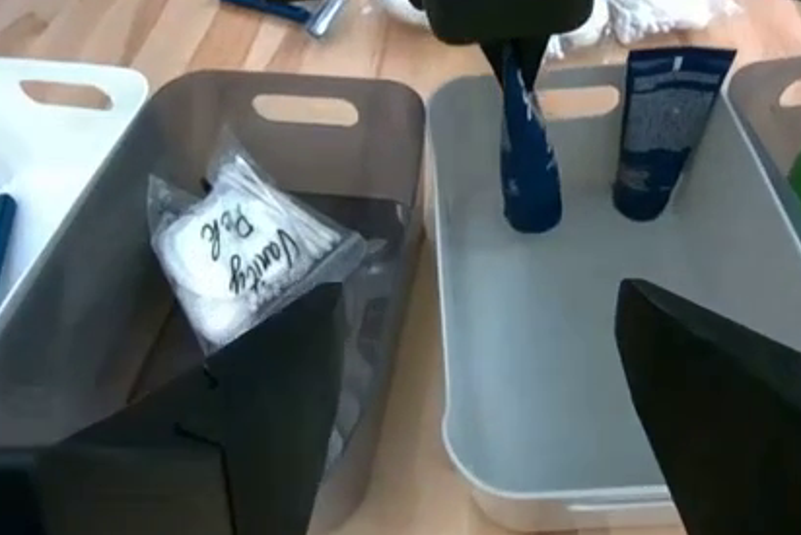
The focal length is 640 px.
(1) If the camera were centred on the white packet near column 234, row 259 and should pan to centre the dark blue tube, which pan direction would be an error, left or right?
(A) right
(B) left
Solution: B
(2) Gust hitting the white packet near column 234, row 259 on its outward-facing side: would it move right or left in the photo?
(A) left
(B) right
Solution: B
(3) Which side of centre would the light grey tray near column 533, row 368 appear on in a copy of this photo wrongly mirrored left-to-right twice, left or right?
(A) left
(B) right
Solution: B
